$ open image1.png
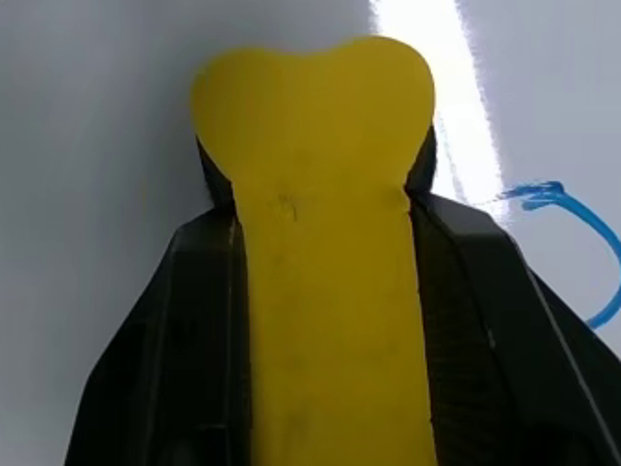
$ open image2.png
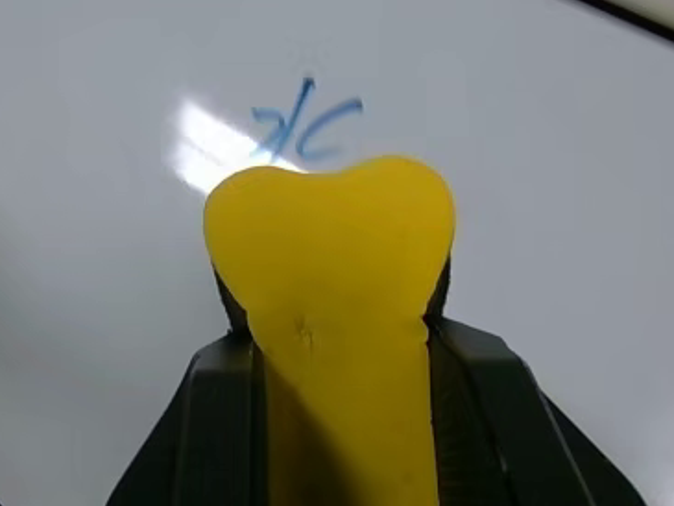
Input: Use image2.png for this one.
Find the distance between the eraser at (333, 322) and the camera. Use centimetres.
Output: roughly 9.4 cm
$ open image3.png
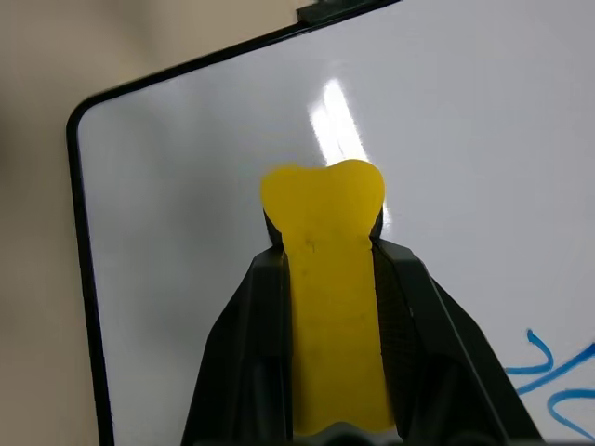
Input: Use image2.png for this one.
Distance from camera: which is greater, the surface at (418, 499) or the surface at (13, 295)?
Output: the surface at (13, 295)
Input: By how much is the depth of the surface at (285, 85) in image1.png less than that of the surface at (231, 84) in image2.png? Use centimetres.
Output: 11.1 cm
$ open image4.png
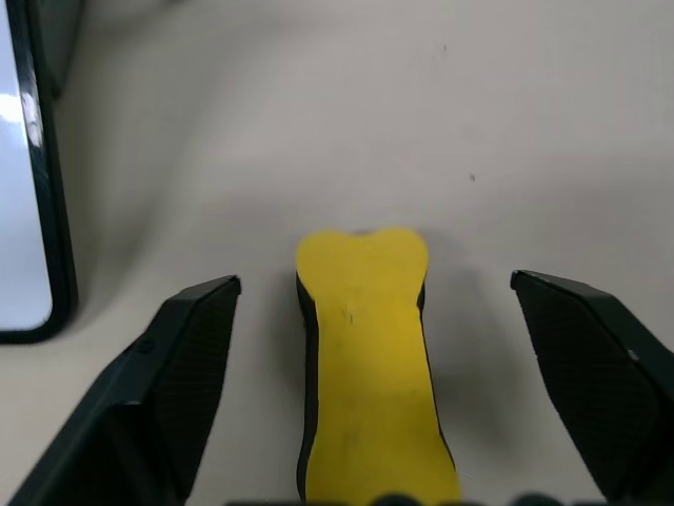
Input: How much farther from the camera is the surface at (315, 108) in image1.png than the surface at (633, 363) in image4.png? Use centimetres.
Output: 3.1 cm
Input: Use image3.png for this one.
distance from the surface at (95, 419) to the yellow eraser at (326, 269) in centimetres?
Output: roughly 9.3 cm
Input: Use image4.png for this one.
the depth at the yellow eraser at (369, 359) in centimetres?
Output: roughly 10.3 cm
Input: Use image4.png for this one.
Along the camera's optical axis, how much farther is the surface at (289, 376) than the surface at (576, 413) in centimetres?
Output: roughly 4.0 cm
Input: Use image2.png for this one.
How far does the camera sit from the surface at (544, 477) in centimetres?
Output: roughly 6.8 cm
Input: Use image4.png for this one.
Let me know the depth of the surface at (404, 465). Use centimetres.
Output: roughly 9.1 cm
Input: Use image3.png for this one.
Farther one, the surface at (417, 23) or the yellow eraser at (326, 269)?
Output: the surface at (417, 23)
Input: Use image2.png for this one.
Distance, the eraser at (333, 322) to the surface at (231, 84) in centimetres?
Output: roughly 12.9 cm
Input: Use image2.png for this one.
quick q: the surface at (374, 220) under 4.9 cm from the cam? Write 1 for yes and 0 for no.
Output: 0
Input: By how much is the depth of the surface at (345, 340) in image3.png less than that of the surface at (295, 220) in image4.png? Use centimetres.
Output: 5.6 cm
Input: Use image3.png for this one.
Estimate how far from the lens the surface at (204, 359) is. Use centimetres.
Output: roughly 6.3 cm
